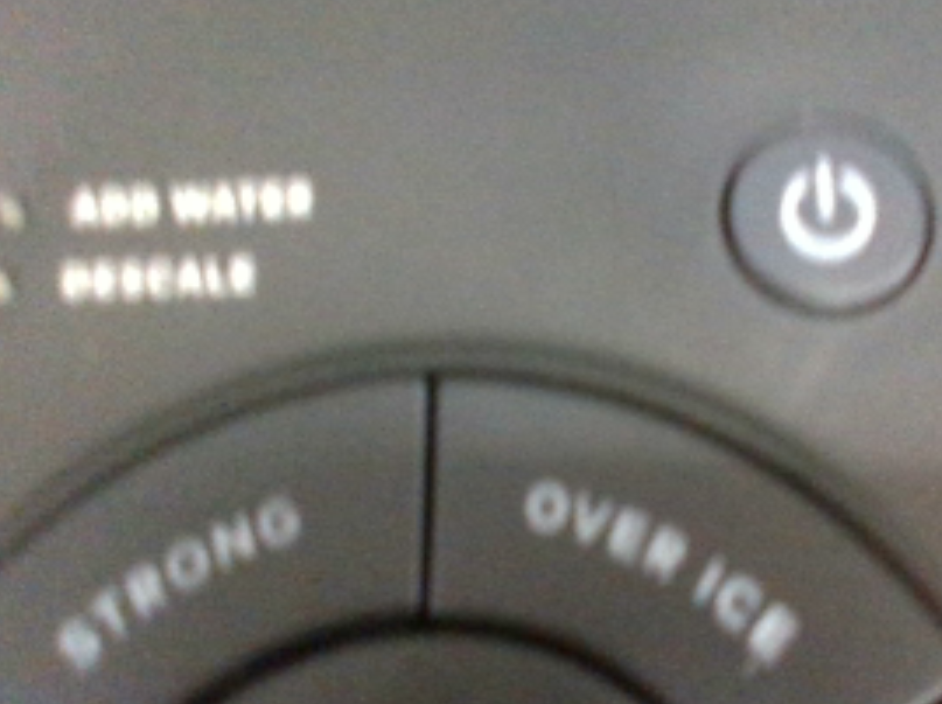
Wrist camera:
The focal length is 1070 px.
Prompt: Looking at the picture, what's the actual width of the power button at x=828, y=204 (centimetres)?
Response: roughly 1.2 centimetres

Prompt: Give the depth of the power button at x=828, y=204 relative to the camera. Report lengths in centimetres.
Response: roughly 6.5 centimetres

